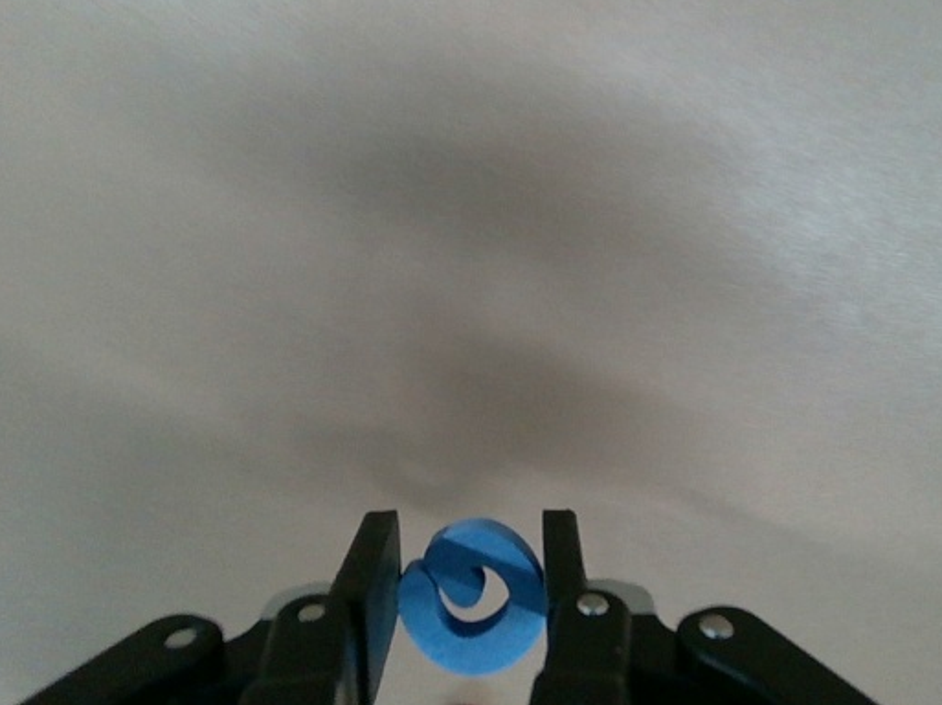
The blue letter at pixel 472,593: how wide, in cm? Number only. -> 3.1
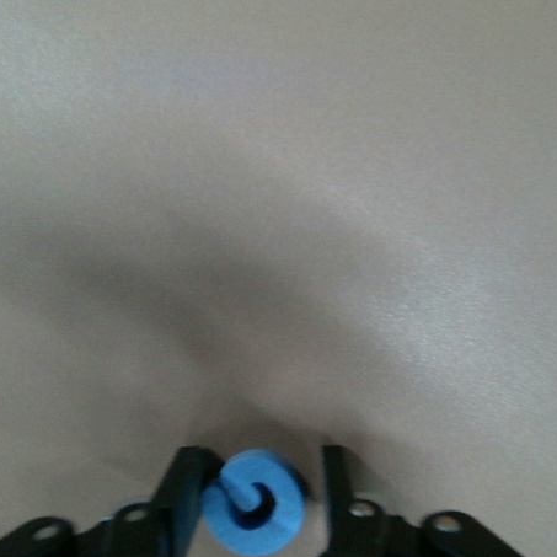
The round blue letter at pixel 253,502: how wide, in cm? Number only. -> 2.8
